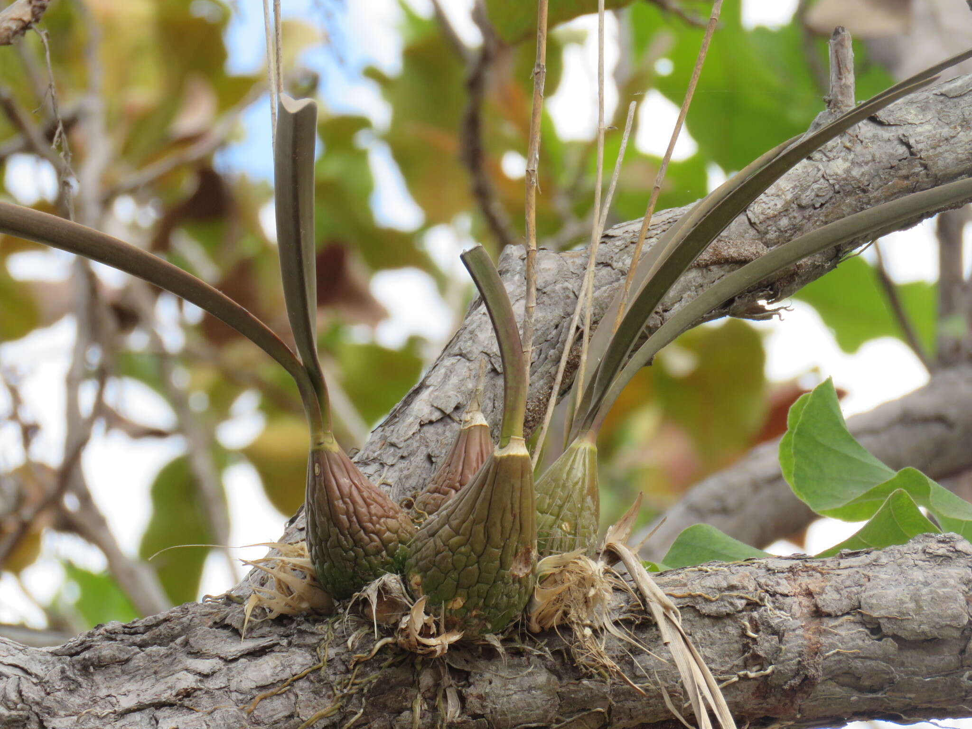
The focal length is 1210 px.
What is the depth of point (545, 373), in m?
0.309
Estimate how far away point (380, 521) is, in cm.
24.0
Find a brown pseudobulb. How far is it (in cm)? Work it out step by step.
Location: (350, 524)
Edges: (325, 442), (368, 582)
Size in pixels = sqrt((368 - 325)^2 + (582 - 442)^2) = 146 px
Physical size ≈ 2.9 cm
Distance = focal length * physical size / size in pixels = 1210 * 2.9 / 146 = 24.0 cm
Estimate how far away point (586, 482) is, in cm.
24.9
